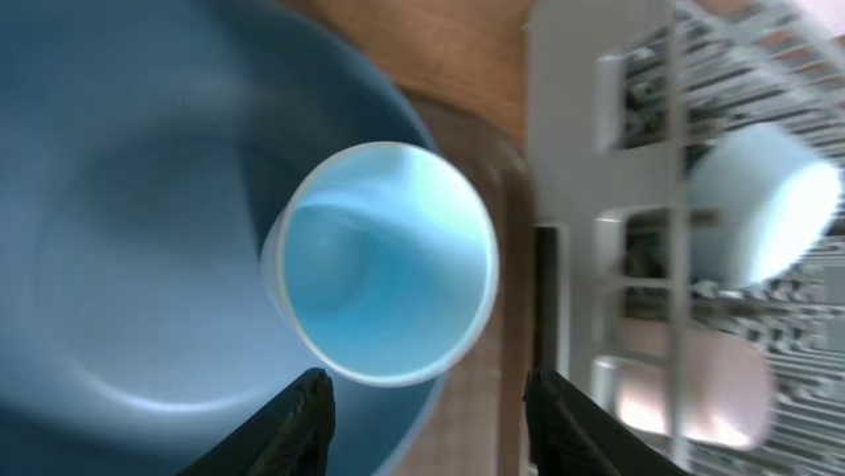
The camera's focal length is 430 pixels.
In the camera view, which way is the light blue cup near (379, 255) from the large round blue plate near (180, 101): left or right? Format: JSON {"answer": "right"}
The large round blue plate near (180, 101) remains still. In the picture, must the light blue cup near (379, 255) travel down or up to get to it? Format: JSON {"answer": "up"}
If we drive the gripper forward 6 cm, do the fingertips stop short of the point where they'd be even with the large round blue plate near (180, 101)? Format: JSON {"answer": true}
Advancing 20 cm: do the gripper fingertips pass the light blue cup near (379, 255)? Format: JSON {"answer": true}
